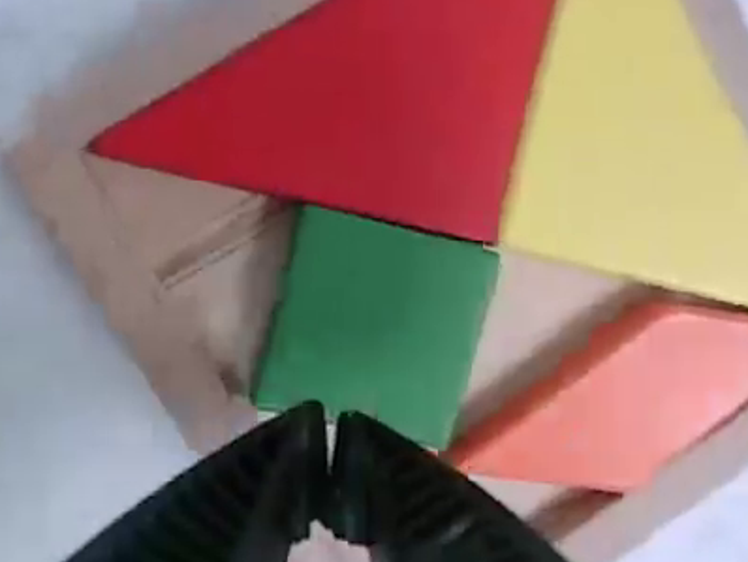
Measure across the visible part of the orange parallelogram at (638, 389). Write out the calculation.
Real size ≈ 2.8 cm
Opposite edges: (594, 329), (683, 450)
Size in the image = √((683 − 594)² + (450 − 329)²) = 150 px
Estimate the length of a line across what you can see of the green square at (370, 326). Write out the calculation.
Real size ≈ 3.5 cm
Opposite edges: (279, 306), (475, 350)
Size in the image = √((475 − 279)² + (350 − 306)²) = 201 px
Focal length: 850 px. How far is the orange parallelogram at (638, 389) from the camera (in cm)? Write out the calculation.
Distance = focal length × real size ÷ size in the image = 850 × 2.8 ÷ 150 = 15.9 cm
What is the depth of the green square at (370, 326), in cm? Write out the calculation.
Distance = focal length × real size ÷ size in the image = 850 × 3.5 ÷ 201 = 14.8 cm
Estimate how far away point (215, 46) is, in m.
0.138
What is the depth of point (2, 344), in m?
0.145
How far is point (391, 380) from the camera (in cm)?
14.6
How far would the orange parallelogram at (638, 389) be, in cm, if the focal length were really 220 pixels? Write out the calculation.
Distance = focal length × real size ÷ size in the image = 220 × 2.8 ÷ 150 = 4.1 cm
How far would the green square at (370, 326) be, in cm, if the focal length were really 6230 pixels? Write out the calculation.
Distance = focal length × real size ÷ size in the image = 6230 × 3.5 ÷ 201 = 108.5 cm
